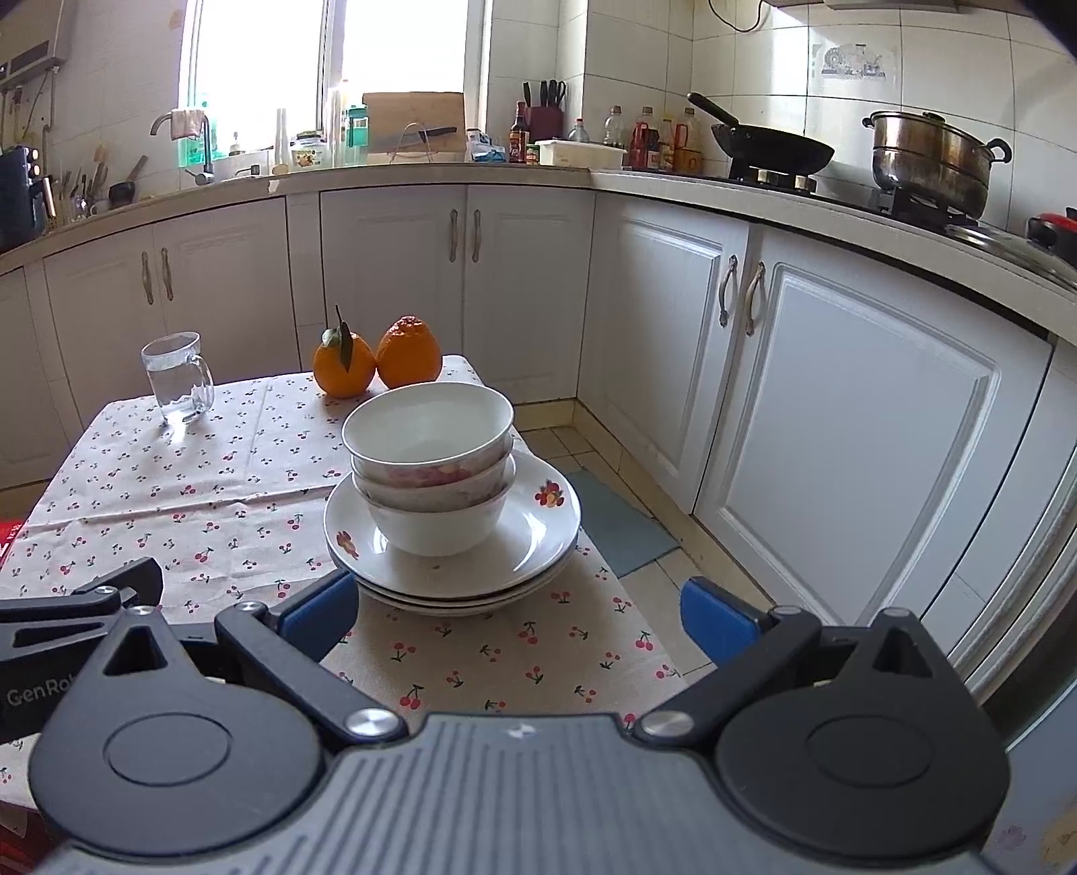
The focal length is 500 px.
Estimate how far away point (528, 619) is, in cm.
32.0
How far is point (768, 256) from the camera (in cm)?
76.4
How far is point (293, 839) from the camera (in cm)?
3.3
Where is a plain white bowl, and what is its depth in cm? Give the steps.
Pixel: (450, 533)
Edges: (378, 528), (497, 519)
Size in the image = √((497 − 378)² + (528 − 519)²) = 119 px
True size ≈ 7.8 cm
Distance from the camera = focal length × true size / size in the image = 500 × 7.8 / 119 = 32.8 cm
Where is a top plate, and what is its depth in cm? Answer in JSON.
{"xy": [536, 530], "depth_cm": 36.3}
